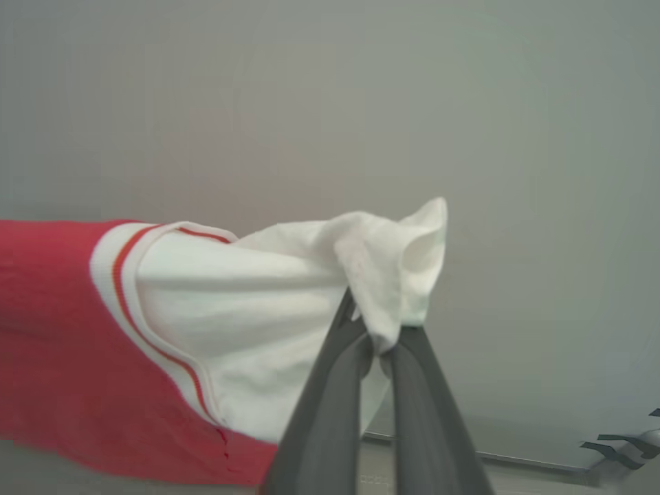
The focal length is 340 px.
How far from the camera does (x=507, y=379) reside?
424mm

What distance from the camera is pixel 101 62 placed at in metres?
0.256

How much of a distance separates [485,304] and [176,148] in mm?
331

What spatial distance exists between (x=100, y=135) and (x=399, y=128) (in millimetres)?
248

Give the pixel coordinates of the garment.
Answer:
(255,302)

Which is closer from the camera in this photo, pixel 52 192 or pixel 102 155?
pixel 102 155

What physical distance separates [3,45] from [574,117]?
1.391 ft

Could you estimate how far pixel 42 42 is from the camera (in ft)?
0.830

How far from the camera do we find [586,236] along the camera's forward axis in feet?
0.916

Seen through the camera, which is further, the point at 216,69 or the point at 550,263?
the point at 550,263

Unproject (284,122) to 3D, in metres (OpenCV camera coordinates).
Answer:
(-0.034, -0.096, 0.262)

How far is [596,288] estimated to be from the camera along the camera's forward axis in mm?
312

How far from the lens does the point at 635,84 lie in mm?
204

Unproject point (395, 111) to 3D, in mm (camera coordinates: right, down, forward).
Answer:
(49, -100, 243)

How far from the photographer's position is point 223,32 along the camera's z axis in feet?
0.755

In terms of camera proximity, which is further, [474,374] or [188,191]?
[474,374]

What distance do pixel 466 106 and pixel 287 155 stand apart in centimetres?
14.3

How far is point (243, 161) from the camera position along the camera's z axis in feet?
0.947
